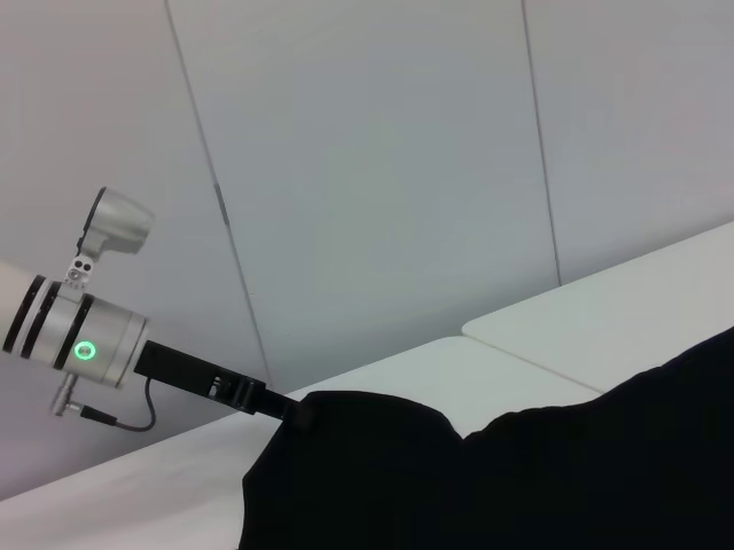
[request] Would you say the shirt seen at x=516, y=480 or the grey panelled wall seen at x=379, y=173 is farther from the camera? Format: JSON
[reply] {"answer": "grey panelled wall"}
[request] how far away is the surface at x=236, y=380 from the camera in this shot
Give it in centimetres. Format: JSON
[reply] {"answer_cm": 50.0}
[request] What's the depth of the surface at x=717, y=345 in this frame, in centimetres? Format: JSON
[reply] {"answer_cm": 60.2}
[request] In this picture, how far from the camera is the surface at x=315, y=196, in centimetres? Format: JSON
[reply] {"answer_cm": 76.8}
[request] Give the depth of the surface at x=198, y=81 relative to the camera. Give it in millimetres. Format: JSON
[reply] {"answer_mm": 702}
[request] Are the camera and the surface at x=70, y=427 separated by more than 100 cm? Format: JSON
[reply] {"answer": false}
